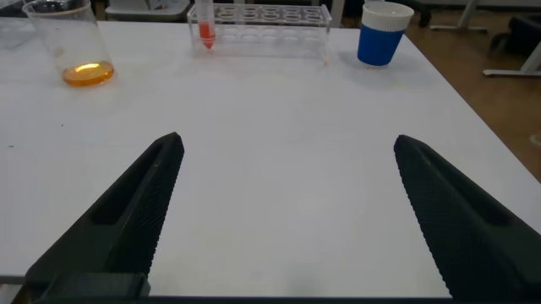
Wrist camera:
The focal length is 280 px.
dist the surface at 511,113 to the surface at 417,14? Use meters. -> About 1.860 meters
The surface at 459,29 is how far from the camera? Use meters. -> About 2.671 meters
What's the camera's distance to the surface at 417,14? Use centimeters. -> About 299.0 centimeters
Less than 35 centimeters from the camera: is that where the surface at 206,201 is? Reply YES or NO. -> YES
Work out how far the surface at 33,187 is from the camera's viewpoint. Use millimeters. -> About 281 millimeters
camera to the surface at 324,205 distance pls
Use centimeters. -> About 27.4 centimeters
